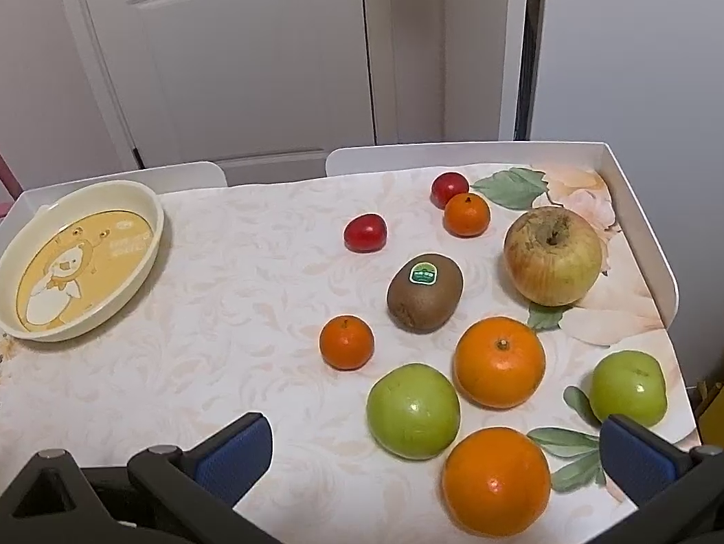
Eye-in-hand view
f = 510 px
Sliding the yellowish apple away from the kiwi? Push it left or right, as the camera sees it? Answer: right
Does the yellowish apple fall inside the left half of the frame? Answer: no
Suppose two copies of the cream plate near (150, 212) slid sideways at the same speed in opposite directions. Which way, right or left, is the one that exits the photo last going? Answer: right
